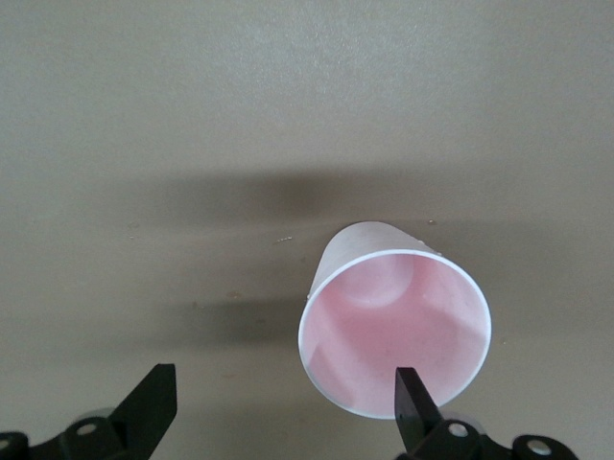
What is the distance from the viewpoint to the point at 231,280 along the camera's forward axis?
0.754 feet

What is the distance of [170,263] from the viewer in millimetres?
226

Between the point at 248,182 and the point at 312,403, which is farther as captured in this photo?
the point at 312,403

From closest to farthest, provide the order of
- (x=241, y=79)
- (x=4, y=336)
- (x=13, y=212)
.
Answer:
(x=241, y=79) → (x=13, y=212) → (x=4, y=336)

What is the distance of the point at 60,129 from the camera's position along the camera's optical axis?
0.666ft

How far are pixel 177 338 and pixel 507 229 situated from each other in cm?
21.7

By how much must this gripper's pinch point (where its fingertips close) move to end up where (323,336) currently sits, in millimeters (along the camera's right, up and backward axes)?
(17, 11, -22)

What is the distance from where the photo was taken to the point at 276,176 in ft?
0.691

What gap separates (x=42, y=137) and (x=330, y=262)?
17.5 centimetres

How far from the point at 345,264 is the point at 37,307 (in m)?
0.213

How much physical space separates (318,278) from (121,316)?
0.150 meters

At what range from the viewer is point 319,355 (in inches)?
6.68

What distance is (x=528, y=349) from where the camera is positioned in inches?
9.63

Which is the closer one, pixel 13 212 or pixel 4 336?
pixel 13 212

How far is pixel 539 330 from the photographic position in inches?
9.47

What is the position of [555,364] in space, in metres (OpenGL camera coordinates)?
(0.166, -0.088, -0.248)

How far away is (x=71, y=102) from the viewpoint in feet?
0.652

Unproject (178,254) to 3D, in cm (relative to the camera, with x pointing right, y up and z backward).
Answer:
(-7.9, -1.2, -22.5)

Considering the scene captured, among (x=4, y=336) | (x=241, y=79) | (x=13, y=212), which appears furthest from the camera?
(x=4, y=336)

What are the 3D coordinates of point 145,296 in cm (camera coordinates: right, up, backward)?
(-10.4, -3.9, -23.3)

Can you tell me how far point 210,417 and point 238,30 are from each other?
247 mm

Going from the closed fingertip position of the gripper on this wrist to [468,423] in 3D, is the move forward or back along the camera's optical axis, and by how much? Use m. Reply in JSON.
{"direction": "back", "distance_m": 0.059}

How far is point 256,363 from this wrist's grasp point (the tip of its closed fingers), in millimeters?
91

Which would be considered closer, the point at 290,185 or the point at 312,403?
the point at 290,185

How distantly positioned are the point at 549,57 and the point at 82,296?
30.2 centimetres

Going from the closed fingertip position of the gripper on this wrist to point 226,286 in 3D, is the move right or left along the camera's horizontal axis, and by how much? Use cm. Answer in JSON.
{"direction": "left", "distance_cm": 4.1}

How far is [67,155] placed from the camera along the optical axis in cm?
20.7
